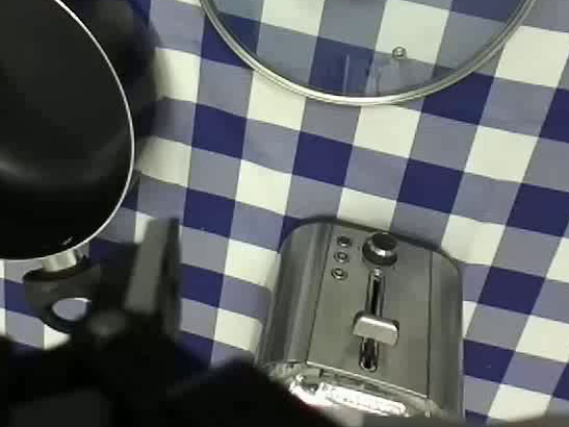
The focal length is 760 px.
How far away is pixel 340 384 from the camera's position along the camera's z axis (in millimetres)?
498

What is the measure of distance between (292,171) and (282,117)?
1.93 inches

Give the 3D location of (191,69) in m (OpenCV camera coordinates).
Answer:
(-0.074, -0.115, 0.596)

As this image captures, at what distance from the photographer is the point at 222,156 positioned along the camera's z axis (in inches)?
24.90

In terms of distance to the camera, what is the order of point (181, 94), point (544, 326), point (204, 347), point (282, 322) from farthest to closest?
point (204, 347) → point (544, 326) → point (181, 94) → point (282, 322)

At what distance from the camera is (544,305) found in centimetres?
65.2

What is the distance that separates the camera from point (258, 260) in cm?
68.1

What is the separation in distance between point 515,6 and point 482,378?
0.342m

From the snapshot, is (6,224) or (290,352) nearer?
(290,352)

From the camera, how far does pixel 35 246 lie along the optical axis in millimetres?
601

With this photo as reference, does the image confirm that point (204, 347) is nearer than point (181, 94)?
No

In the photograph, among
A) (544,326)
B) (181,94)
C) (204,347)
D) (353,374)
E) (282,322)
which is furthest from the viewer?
(204,347)

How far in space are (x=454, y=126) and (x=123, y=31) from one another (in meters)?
0.255

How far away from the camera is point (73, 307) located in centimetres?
73.4

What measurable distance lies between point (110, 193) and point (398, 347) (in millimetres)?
252

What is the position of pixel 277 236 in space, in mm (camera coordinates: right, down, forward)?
(-7, 20, 663)

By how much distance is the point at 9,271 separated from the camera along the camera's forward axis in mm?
748

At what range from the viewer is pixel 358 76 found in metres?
0.572

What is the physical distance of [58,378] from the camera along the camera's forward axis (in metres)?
0.111

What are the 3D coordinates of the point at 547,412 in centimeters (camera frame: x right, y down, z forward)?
(23.5, 17.8, 71.4)

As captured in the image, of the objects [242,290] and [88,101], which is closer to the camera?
[88,101]

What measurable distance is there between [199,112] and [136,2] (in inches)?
3.96

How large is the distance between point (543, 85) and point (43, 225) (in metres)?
0.403
